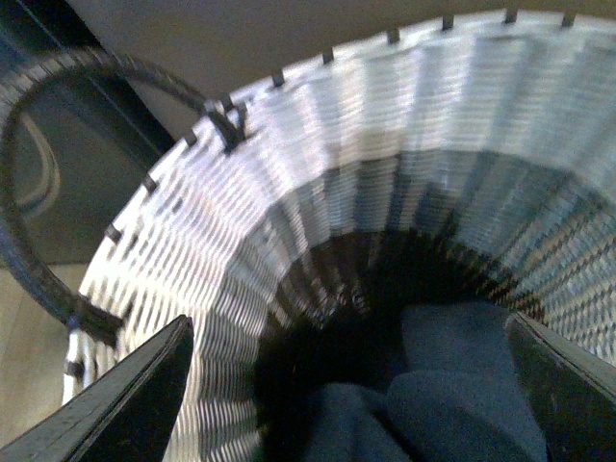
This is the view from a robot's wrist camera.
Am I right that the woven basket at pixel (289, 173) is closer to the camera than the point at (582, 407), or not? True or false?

False

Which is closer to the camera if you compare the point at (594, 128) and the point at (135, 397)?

point at (135, 397)

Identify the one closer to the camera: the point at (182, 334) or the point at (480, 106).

point at (182, 334)

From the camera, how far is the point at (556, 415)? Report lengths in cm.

8.2

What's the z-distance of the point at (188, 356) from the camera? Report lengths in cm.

9.4

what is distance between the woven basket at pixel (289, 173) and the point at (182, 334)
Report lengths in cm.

24.5

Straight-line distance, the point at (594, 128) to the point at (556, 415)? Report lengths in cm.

28.7

